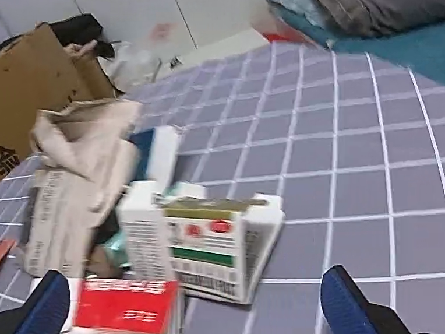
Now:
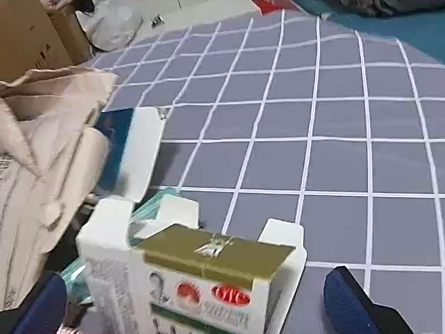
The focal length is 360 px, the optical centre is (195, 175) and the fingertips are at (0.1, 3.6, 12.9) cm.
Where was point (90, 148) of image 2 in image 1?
[125, 153]
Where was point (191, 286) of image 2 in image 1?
[195, 226]
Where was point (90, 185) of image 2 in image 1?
[126, 180]
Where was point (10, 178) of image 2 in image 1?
[62, 183]
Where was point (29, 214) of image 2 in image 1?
[80, 205]
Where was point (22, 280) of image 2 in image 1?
[75, 254]
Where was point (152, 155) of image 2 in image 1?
[171, 162]
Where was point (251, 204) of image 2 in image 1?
[245, 187]
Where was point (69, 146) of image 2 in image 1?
[109, 154]
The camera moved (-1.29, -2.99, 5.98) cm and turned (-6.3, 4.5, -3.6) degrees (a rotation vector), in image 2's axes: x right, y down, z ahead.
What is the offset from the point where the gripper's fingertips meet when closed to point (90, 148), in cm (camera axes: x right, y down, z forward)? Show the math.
In image 1: (125, 153)
Lens distortion: small
With the camera's turn undone = (125, 153) rotated by (6.3, -4.5, 3.6) degrees = (97, 107)
Shift in y = 107 - 148 = -41 px
Pixels from centre = 107 - 175 = -68 px
Depth = (focal length * move down - pixels from centre * move ahead) / shift = (360 * (-2.99) - (-68) * 5.98) / (-41) = (-1076.4 - (-406.64)) / (-41) = -669.76 / (-41) = 16.3 cm
Right of the camera = (x - centre x) * depth / focal length = (90 - 195) * 16.3 / 360 = -4.8 cm
Down from the camera = (y - centre y) * depth / focal length = (148 - 175) * 16.3 / 360 = -1.2 cm
Offset = (right, down, depth) - fingertips = (-4.8, -1.2, 16.3) - (0.1, 3.6, 12.9) = (-4.9, -4.8, 3.4) cm
Would the fingertips close on that exact spot? no
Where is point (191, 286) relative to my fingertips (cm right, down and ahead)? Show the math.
In image 1: (195, 226)
Lens distortion: small
With the camera's turn undone = (195, 226) rotated by (6.3, -4.5, 3.6) degrees = (165, 185)
Shift in y = 185 - 286 = -101 px
Pixels from centre = 185 - 175 = 10 px
Depth = (focal length * move down - pixels from centre * move ahead) / shift = (360 * (-2.99) - 10 * 5.98) / (-101) = (-1076.4 - 59.8) / (-101) = -1136.2 / (-101) = 11.2 cm
Right of the camera = (x - centre x) * depth / focal length = (191 - 195) * 11.2 / 360 = -0.1 cm
Down from the camera = (y - centre y) * depth / focal length = (286 - 175) * 11.2 / 360 = 3.5 cm
Offset = (right, down, depth) - fingertips = (-0.1, 3.5, 11.2) - (0.1, 3.6, 12.9) = (-0.2, -0.1, -1.7) cm
Would the fingertips close on that exact spot? yes
